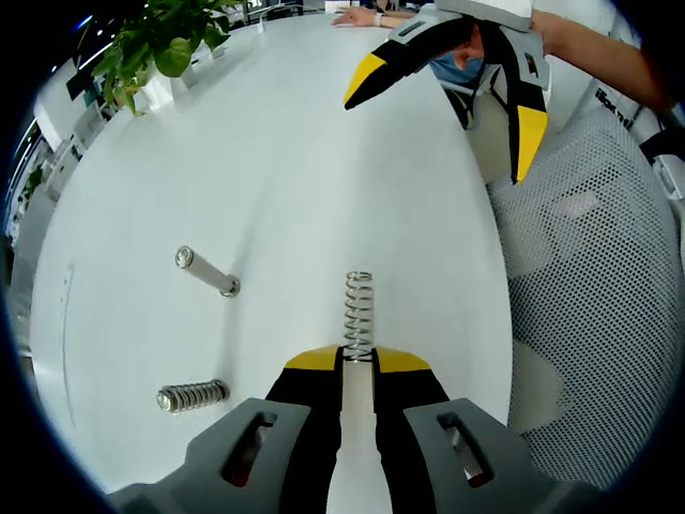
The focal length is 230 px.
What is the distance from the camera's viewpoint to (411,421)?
0.170 ft

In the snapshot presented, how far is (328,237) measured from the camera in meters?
0.161

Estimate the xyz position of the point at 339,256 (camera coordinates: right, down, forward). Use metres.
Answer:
(-0.008, 0.004, 0.156)

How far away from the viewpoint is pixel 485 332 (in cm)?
13.4

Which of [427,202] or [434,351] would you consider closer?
[434,351]

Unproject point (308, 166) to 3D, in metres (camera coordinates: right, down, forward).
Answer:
(-0.038, -0.075, 0.190)

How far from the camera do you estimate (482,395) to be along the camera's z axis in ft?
0.376

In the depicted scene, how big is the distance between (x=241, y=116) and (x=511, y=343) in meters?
0.376

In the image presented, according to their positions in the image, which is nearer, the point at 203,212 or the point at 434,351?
the point at 434,351

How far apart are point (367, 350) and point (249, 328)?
0.078 m

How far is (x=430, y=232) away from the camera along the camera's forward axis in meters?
0.165

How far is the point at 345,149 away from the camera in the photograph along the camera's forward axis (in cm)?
20.0

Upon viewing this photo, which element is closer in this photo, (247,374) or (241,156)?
(247,374)

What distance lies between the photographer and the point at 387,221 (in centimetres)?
16.8

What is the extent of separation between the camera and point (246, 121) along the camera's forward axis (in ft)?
0.740

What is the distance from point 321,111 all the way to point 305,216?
15.1cm

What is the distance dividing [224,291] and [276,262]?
1.70 inches
